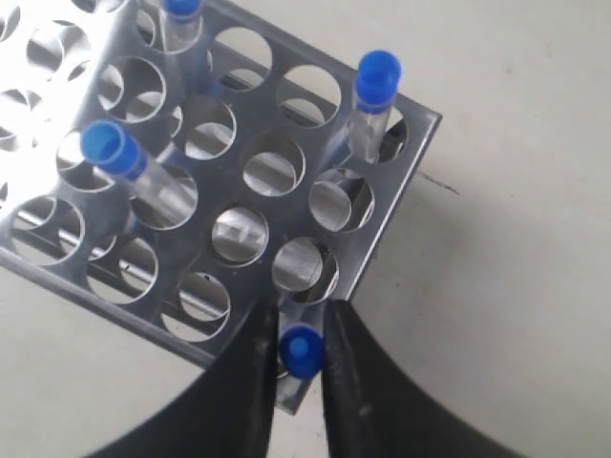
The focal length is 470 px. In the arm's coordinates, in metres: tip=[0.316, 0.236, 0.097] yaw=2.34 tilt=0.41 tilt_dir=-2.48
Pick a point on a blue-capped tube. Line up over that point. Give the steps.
Blue-capped tube: pixel (302, 351)
Where the gripper would land: (302, 334)
Gap right in the picture ≈ 0.000 m
Gap up in the picture ≈ -0.001 m
Picture right, in the arm's axes = (cos(yaw), sin(yaw)) = (cos(2.34), sin(2.34)) = (-0.696, 0.718)
Picture up, in the arm's axes = (-sin(yaw), cos(yaw)) = (-0.718, -0.696)
Move = gap right × picture right + gap up × picture up = 0.000 × (-0.696, 0.718) + (-0.001) × (-0.718, -0.696) = (0.001, 0.001) m
Goal = tip + move = (0.316, 0.236) + (0.001, 0.001) = (0.317, 0.237) m
Distance to move = √(0.001² + 0.001²) = 0.001 m
Lined up before moving (within 0.02 m)? 0.001 < 0.02, so yes
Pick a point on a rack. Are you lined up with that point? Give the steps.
Rack: pixel (240, 81)
Where the gripper would land: (302, 334)
Gap right in the picture ≈ -0.020 m
Gap up in the picture ≈ 0.078 m
Picture right, in the arm's axes = (cos(yaw), sin(yaw)) = (cos(2.34), sin(2.34)) = (-0.696, 0.718)
Picture up, in the arm's axes = (-sin(yaw), cos(yaw)) = (-0.718, -0.696)
Move = gap right × picture right + gap up × picture up = -0.020 × (-0.696, 0.718) + 0.078 × (-0.718, -0.696) = (-0.042, -0.069) m
Goal = tip + move = (0.316, 0.236) + (-0.042, -0.069) = (0.274, 0.167) m
Distance to move = √((-0.042)² + (-0.069)²) = 0.081 m
Lined up (within 0.02 m)? 0.081 ≥ 0.02, so no
